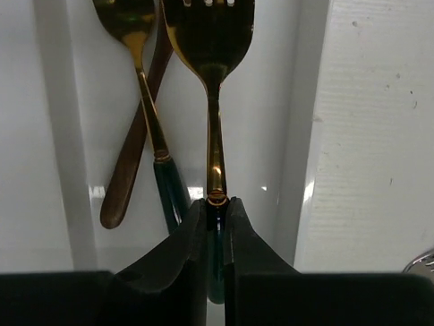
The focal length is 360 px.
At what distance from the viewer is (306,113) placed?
17.2cm

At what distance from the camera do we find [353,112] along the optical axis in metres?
0.176

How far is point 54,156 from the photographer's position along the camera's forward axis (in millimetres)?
173

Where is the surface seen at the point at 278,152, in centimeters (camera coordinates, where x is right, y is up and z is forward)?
(3.2, 0.6, 17.9)

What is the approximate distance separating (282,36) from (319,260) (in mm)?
134

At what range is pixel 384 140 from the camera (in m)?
0.183

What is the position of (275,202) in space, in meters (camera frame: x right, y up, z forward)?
(0.032, -0.022, 0.191)

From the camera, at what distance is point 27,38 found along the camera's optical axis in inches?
5.95

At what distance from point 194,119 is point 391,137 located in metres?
0.104

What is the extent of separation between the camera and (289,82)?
0.541ft

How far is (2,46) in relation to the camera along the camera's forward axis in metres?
0.152

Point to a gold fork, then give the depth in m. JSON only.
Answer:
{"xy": [207, 33], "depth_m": 0.105}

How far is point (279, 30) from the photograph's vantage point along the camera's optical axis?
6.12 inches

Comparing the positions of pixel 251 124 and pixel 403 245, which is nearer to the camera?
pixel 251 124

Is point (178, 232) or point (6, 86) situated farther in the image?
point (6, 86)

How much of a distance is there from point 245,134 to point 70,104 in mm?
82

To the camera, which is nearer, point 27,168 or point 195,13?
point 195,13

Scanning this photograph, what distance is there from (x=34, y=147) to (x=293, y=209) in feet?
0.446

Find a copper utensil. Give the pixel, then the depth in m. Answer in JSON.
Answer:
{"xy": [128, 158], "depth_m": 0.169}
